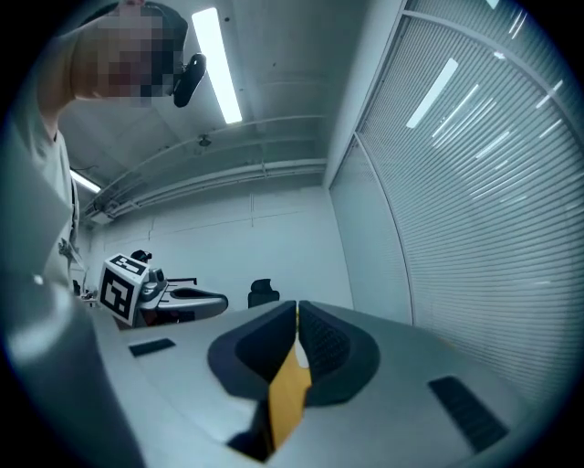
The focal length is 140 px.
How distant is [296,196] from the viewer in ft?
8.15

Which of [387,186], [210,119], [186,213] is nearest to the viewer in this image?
[387,186]

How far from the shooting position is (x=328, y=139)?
1809 millimetres

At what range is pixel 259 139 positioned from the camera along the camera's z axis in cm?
211.0

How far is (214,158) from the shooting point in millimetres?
2429

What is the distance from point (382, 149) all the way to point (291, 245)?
1758 mm

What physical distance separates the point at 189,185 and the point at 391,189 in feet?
9.22

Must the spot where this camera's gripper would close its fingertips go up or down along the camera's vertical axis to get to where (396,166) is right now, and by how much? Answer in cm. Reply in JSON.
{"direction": "up", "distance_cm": 50.0}

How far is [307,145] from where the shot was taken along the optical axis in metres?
2.56

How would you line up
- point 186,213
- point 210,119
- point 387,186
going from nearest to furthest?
point 387,186 → point 210,119 → point 186,213

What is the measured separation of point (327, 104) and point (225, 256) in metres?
2.82

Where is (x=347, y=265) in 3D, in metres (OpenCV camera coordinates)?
(0.727, 0.488, 1.892)

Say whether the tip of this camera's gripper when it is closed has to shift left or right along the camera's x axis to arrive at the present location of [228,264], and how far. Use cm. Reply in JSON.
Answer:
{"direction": "left", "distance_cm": 112.1}

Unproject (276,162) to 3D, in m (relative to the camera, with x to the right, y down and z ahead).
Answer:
(-0.303, -1.058, 1.952)

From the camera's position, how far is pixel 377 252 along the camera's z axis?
1.16 metres

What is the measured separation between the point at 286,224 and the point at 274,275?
864mm

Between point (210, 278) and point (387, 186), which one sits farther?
point (210, 278)

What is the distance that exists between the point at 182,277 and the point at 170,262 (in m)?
0.44

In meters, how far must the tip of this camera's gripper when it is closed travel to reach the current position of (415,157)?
0.99

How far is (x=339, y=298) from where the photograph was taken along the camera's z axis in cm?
192.2

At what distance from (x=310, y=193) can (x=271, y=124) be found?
1469 millimetres

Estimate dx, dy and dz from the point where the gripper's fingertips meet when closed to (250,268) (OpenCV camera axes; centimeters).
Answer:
(-73.4, 53.0, 199.1)

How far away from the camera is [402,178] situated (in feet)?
2.44

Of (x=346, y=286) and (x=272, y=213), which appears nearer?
(x=346, y=286)

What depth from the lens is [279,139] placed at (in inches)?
82.54

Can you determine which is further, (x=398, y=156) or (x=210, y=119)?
(x=210, y=119)

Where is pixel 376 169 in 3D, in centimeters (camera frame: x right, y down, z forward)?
(65.7, -51.4, 98.8)
